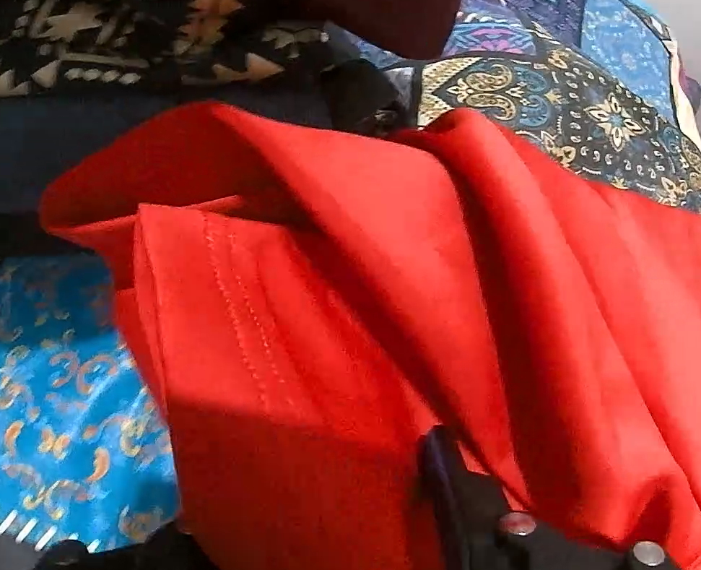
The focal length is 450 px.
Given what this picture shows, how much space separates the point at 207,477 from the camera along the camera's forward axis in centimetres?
7.8

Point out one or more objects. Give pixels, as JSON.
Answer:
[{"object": "large red garment", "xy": [611, 326]}]

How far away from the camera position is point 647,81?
0.453 m

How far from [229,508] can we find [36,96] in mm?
125

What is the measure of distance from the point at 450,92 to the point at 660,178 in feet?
0.413

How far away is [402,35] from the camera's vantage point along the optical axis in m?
0.123

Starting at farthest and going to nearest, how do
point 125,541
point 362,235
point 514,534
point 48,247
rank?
point 48,247 → point 125,541 → point 362,235 → point 514,534

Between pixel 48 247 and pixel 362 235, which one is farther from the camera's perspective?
pixel 48 247

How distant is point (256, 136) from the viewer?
0.099 m

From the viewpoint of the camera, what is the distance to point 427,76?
0.738ft

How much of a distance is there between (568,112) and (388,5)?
145 millimetres

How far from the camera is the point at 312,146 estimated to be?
3.91 inches

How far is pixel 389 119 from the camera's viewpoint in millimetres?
209

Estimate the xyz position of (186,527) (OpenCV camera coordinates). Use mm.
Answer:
(-34, 48, 75)

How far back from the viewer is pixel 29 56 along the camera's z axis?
0.292 ft

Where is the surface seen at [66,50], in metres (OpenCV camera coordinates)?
(-0.078, -0.067, 0.092)

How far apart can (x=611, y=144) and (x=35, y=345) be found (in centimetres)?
30.4

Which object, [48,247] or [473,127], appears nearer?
[473,127]
